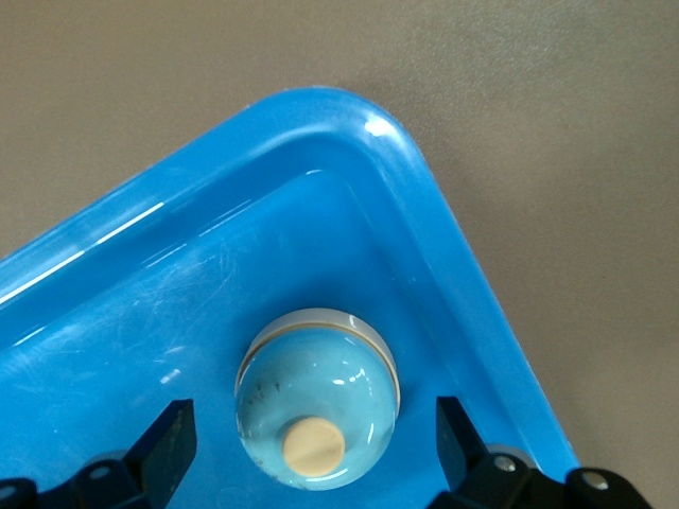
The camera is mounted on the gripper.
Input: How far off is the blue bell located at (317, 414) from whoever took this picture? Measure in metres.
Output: 0.130 m
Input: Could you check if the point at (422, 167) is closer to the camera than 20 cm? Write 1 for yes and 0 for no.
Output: 1
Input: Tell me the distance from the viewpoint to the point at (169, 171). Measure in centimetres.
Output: 12.1 cm
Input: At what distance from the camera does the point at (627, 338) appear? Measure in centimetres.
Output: 16.6 cm
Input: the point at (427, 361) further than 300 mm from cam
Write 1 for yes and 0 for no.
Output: 0
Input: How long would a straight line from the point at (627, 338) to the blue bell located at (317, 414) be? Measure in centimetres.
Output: 13.0 cm
